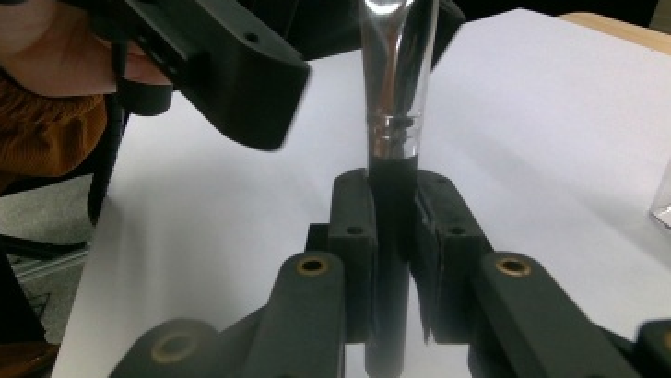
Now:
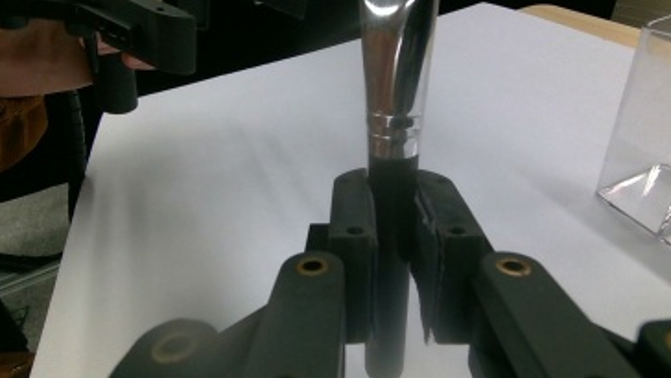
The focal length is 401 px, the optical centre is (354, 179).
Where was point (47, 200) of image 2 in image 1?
[72, 189]
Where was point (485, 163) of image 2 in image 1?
[525, 175]
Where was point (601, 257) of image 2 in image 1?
[657, 284]
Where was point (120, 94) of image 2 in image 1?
[151, 88]
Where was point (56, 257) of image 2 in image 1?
[78, 246]
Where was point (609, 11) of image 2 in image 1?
[647, 22]
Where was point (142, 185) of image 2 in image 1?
[168, 181]
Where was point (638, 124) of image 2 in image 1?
out of view
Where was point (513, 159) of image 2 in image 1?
[555, 172]
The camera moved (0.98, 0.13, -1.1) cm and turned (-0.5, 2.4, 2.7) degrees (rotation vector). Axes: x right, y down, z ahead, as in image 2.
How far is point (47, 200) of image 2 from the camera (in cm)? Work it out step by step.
Same point in image 1: (72, 189)
Lens distortion: small
Without the rotation = (72, 189) rotated by (0.5, -2.4, -2.7) degrees = (47, 200)
Parallax in x = 47 - 47 = 0 px, too small to triangulate
Depth ≈ 149.5 cm
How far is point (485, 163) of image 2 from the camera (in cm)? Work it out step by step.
Same point in image 1: (525, 175)
Lens distortion: small
Without the rotation = (525, 175) rotated by (0.5, -2.4, -2.7) degrees = (505, 164)
Parallax in x = 505 - 485 = 20 px
Pixels from centre = 505 - 354 = 151 px
Depth = (focal length × move right - pixels from centre × move ahead) / parallax = (401 × 0.98 - 151 × (-1.1)) / 20 = (392.98 - (-166.1)) / 20 = 559.08 / 20 = 28.0 cm
